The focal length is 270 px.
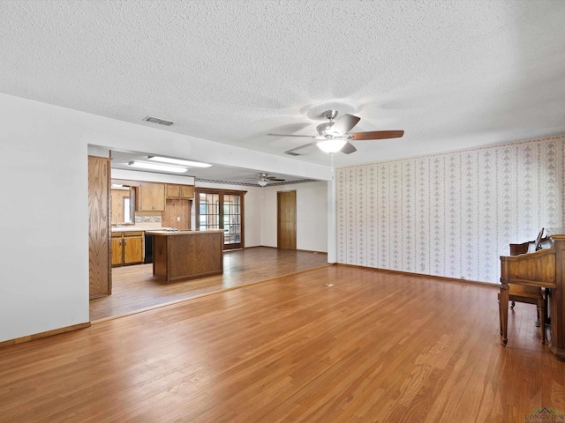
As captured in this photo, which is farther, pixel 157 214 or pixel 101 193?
pixel 157 214

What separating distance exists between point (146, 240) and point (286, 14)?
6367 mm

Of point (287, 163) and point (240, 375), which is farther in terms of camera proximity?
point (287, 163)

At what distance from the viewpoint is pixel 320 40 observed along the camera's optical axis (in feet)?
5.99

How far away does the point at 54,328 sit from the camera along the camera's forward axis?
282 cm

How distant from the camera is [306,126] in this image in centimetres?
354

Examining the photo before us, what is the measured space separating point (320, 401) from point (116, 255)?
604 centimetres

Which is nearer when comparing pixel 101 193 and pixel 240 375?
pixel 240 375

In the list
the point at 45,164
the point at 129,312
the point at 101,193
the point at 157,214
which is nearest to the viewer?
the point at 45,164

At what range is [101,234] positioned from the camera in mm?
4117

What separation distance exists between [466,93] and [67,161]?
4174 millimetres

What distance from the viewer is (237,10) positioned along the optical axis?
61.3 inches

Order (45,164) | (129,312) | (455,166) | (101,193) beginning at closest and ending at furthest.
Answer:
(45,164) → (129,312) → (101,193) → (455,166)

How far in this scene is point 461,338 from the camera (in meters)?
2.66

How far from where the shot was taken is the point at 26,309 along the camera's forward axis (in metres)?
2.69

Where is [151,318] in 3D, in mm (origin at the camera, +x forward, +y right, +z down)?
(3230, -1566, 1281)

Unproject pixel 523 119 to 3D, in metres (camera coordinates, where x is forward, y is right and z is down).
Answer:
(3.37, 3.00, -1.15)

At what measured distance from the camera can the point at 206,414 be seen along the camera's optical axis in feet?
5.44

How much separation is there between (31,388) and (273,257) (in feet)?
19.1

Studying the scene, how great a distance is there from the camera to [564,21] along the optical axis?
1.66 m

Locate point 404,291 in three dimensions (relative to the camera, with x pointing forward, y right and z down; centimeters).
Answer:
(431, 195, 127)

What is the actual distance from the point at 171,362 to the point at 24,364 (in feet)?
4.02

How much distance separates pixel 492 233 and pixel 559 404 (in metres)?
3.48
